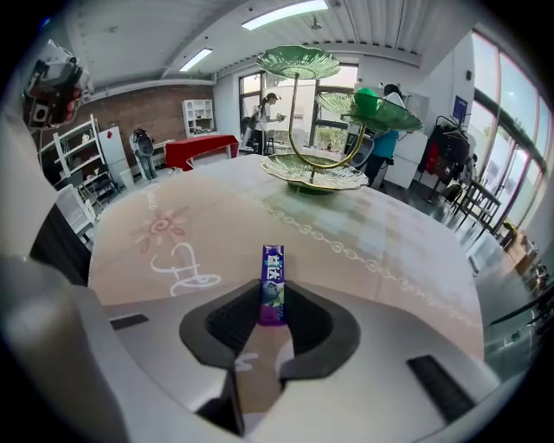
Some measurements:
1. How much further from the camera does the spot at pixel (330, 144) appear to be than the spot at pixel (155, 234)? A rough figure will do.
Roughly 2.69 meters farther from the camera.
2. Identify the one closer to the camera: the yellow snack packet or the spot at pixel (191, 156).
I can't tell, because I don't see any yellow snack packet.
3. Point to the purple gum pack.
(273, 280)
